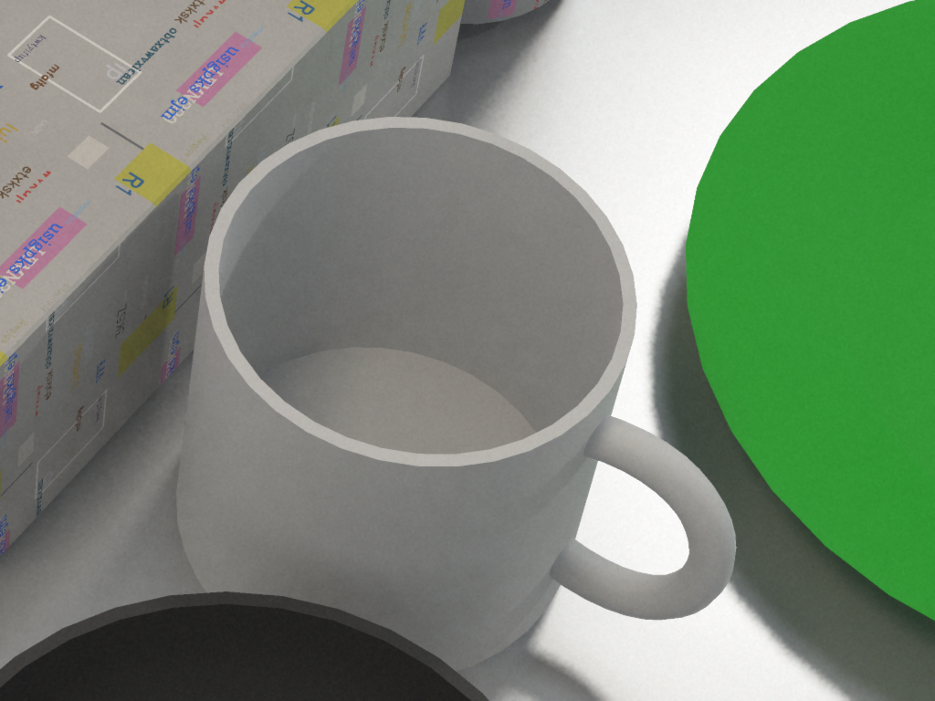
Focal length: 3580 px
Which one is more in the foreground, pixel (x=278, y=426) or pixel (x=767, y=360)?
Pixel (x=278, y=426).

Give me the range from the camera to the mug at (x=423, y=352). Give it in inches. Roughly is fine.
That's 33 inches.

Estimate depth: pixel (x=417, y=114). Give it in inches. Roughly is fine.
About 35 inches.

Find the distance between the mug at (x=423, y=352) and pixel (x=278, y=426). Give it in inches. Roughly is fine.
Estimated: 4 inches.

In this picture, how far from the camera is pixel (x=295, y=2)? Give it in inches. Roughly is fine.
Its depth is about 31 inches.

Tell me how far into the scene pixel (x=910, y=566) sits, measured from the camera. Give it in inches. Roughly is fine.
32 inches from the camera.

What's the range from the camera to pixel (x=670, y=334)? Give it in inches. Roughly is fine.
The depth is 34 inches.

